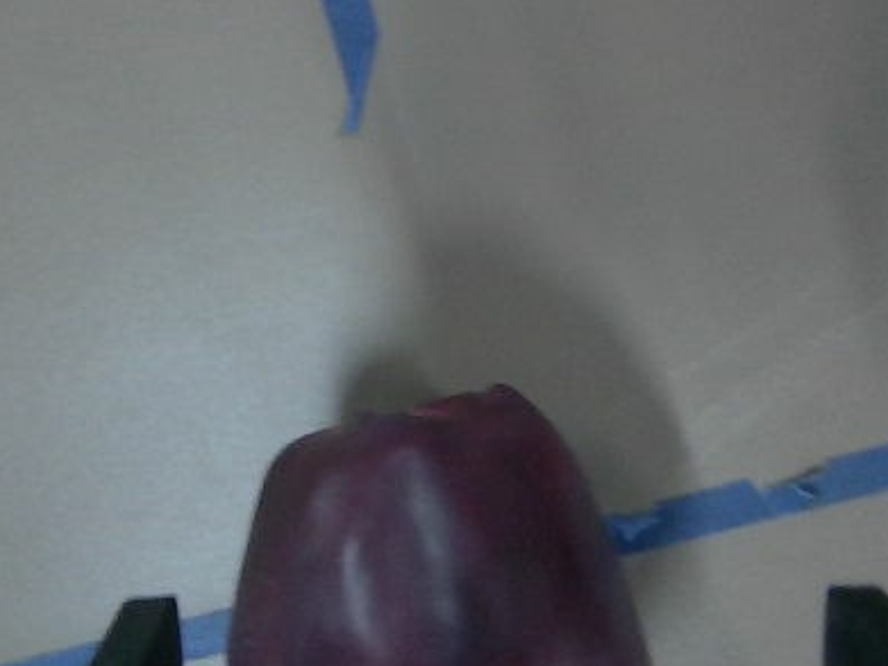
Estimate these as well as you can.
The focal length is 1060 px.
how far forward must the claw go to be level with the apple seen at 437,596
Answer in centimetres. 1.1 centimeters ahead.
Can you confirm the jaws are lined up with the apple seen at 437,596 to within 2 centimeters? Yes.
